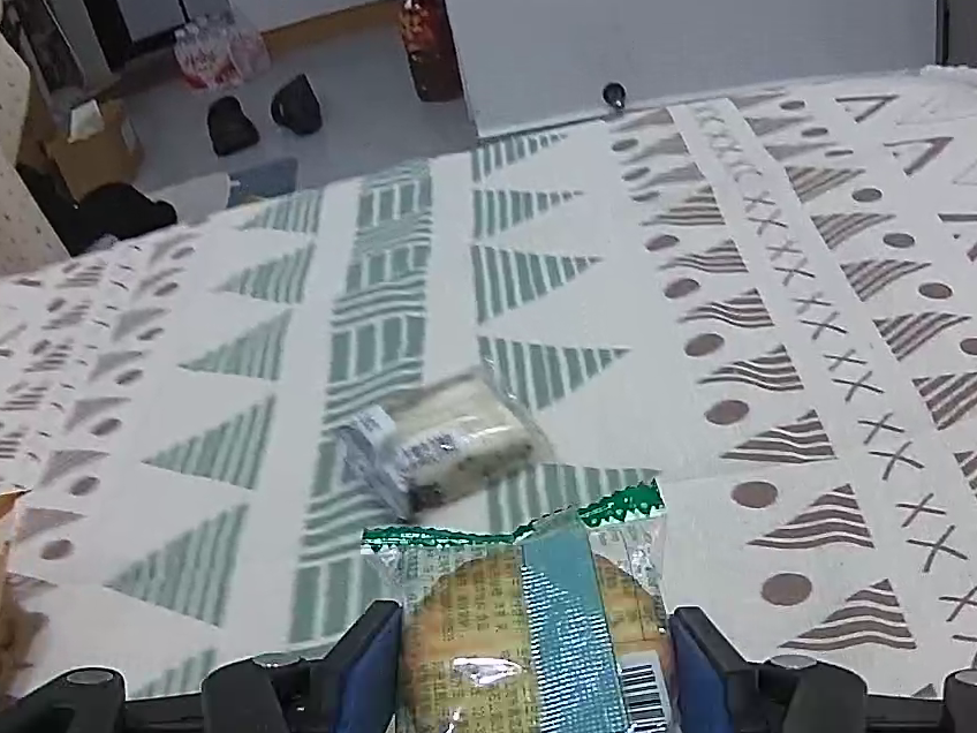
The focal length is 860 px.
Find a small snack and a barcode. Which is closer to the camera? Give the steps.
Small snack: pixel (439, 443), depth ≈ 35.1 cm
Barcode: pixel (643, 688), depth ≈ 12.3 cm
Compare the depths: 12.3 < 35.1
Closer: barcode
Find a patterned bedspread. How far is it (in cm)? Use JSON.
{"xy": [957, 386], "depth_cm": 34.0}
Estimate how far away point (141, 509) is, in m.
0.392
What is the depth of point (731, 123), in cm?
55.5
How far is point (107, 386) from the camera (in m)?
0.482
